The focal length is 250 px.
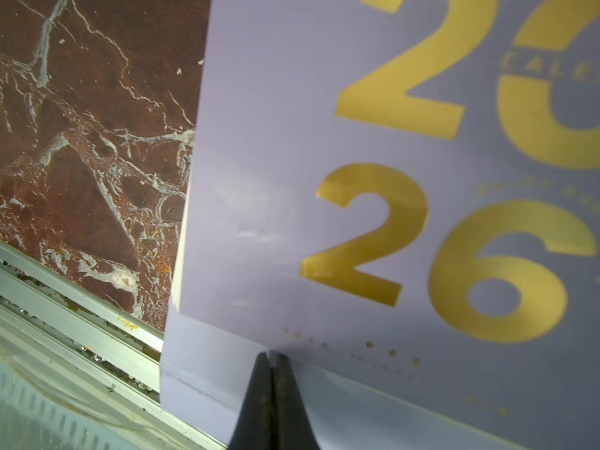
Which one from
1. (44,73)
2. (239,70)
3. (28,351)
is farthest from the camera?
(28,351)

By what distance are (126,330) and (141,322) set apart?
0.050ft

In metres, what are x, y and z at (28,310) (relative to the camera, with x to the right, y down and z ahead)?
(-0.225, 0.066, 0.184)

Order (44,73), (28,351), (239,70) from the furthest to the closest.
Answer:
1. (28,351)
2. (44,73)
3. (239,70)

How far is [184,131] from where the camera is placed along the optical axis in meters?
0.150

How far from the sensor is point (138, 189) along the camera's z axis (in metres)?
0.159

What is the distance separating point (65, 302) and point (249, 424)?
0.211 meters

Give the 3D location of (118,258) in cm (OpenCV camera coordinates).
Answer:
(-13.2, 2.3, 16.9)

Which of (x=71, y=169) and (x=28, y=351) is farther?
(x=28, y=351)

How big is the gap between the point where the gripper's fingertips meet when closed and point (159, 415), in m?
0.154

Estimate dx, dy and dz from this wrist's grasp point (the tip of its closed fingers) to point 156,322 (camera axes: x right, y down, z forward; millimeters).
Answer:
(-93, 16, 77)

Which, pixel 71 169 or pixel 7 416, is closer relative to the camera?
pixel 71 169

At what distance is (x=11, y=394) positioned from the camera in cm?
19.3

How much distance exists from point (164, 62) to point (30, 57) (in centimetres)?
10.7

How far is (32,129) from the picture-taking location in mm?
162

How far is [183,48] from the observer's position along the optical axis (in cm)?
14.3

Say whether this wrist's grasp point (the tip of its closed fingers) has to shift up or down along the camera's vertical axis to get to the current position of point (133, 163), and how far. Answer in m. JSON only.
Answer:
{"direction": "up", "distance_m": 0.088}

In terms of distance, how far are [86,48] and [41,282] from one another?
0.168m

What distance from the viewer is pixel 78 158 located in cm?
16.1

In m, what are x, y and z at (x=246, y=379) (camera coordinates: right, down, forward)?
(-0.023, 0.059, 0.103)

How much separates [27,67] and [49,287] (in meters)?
0.153

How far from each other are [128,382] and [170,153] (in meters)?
0.167

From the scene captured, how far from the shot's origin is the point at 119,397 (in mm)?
182

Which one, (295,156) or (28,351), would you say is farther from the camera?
(28,351)

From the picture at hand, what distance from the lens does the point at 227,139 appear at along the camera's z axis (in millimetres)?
71

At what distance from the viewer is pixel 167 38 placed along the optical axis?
5.64 inches

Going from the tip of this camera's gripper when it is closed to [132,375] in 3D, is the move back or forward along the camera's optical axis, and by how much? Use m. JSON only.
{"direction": "forward", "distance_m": 0.084}
